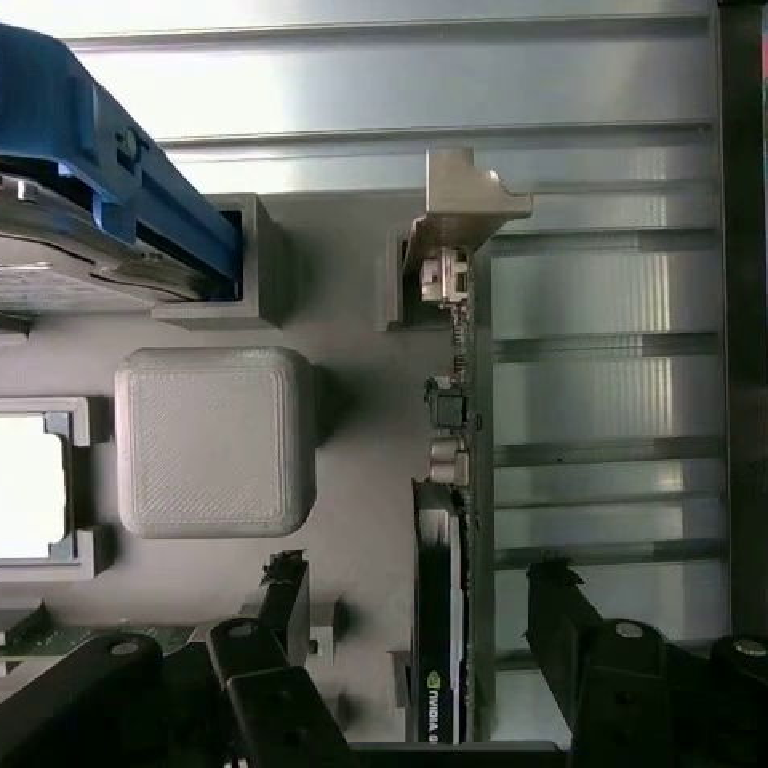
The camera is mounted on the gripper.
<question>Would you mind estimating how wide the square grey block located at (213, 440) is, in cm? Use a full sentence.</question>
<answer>The square grey block located at (213, 440) has a width of 3.0 centimeters.</answer>
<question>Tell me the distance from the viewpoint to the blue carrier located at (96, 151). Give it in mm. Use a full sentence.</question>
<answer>The z-distance from the camera to the blue carrier located at (96, 151) is 92 millimeters.</answer>
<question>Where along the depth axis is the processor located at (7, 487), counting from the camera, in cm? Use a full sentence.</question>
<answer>The processor located at (7, 487) appears at a camera distance of 21.8 centimeters.</answer>
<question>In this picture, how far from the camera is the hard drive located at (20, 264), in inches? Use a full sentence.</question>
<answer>The hard drive located at (20, 264) has a depth from the camera of 5.0 inches.</answer>
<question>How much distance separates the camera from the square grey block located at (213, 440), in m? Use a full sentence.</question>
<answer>Looking through the camera, the square grey block located at (213, 440) is about 0.092 meters away.</answer>
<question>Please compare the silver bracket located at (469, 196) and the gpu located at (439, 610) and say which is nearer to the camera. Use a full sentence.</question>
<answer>Comparing how far the silver bracket located at (469, 196) and the gpu located at (439, 610) are from the camera, the nearer is the silver bracket.</answer>
